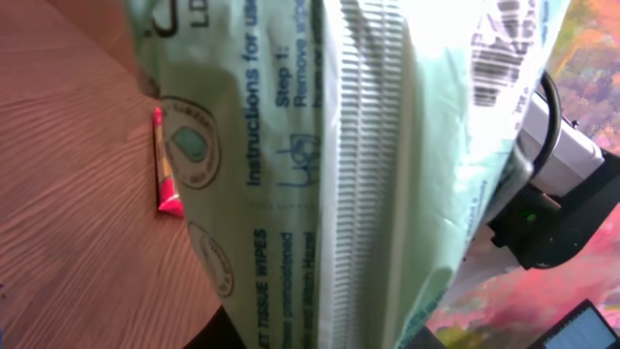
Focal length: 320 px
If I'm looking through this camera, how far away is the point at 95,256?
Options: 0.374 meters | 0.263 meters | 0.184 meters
0.374 meters

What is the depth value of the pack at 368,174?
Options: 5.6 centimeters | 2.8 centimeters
5.6 centimeters

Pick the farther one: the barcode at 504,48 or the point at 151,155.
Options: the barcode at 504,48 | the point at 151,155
the point at 151,155

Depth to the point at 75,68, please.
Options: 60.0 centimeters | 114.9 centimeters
60.0 centimeters

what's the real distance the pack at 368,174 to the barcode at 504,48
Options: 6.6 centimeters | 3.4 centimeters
3.4 centimeters

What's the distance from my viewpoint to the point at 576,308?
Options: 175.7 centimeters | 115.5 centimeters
115.5 centimeters

